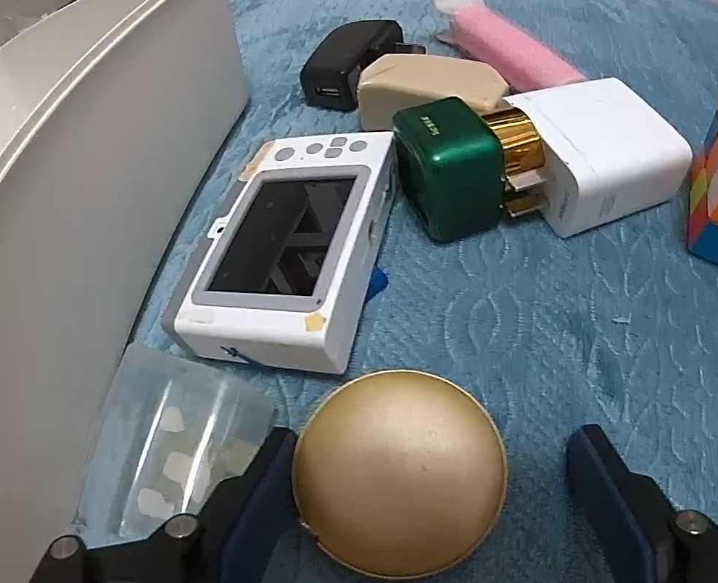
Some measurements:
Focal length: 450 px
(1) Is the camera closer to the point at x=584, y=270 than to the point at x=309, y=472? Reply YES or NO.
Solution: NO
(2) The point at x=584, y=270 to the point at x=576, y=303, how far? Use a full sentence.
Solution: In the real scene, the point at x=584, y=270 and the point at x=576, y=303 are separated by 14 millimeters, point to point.
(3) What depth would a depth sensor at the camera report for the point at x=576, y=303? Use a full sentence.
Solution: Measured from the camera, the point at x=576, y=303 is 130 millimeters away.
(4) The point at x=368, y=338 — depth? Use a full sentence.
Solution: The distance from the camera to the point at x=368, y=338 comes out to 137 millimeters.
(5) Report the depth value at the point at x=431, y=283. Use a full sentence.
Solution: The point at x=431, y=283 lies at roughly 144 millimeters from the camera.
